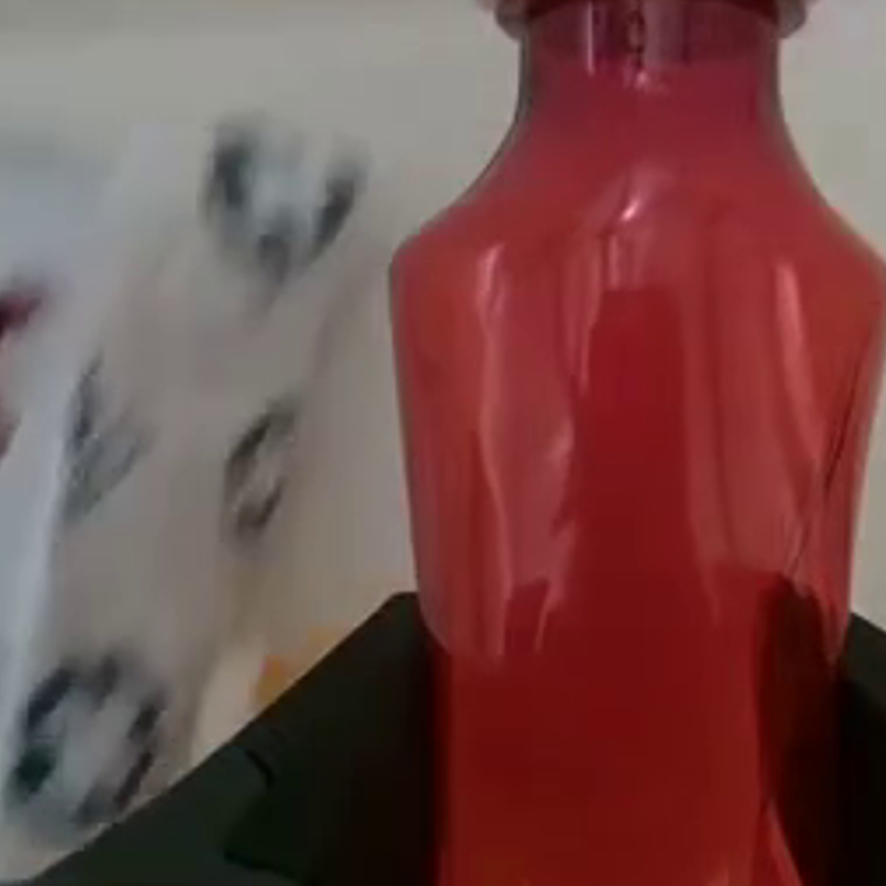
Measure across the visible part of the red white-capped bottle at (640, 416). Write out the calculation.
True size ≈ 3.7 cm
Edges: (400, 416), (873, 416)
Size in pixels = 873 - 400 = 473 px
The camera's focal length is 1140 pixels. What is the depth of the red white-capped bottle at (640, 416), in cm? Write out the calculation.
Distance from the camera = focal length * true size / size in pixels = 1140 * 3.7 / 473 = 8.9 cm
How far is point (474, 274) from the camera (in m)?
0.085
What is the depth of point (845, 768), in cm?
8.4
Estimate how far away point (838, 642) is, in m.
0.088
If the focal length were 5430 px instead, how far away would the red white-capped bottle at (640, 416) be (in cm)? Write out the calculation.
Distance from the camera = focal length * true size / size in pixels = 5430 * 3.7 / 473 = 42.5 cm
